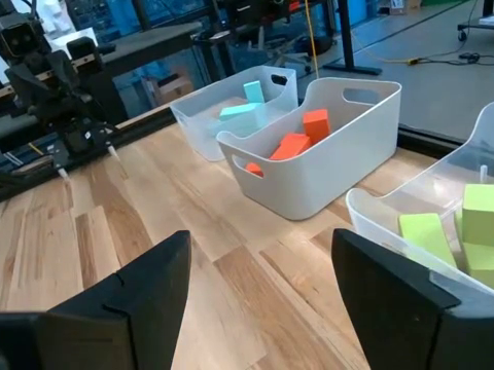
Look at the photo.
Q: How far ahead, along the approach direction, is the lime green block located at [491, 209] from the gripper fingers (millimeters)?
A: 102
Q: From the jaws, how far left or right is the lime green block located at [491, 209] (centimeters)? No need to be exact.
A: 16 to the right
